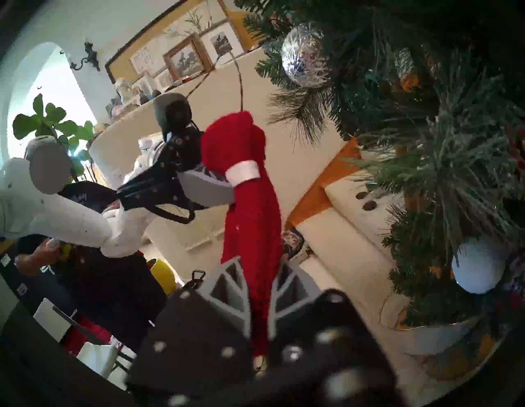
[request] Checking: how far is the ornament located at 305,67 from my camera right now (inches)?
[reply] That's 8.2 in.
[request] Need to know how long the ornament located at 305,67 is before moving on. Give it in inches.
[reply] Looks like 2.8 in.
